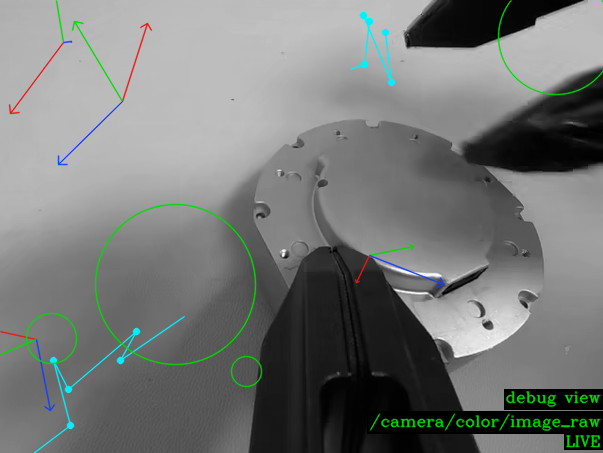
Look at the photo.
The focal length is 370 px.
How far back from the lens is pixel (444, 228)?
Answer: 0.114 metres
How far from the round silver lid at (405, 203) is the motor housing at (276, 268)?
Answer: 0.046 metres
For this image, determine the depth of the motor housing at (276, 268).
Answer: 0.106 metres
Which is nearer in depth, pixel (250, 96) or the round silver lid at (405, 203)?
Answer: the round silver lid at (405, 203)
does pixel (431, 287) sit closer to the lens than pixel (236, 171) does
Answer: yes
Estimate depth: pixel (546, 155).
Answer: 0.108 metres
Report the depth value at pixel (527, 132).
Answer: 0.103 metres
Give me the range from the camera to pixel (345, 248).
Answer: 0.098 metres
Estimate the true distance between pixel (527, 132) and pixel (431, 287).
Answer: 0.050 metres
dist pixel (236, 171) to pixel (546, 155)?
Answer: 0.123 metres
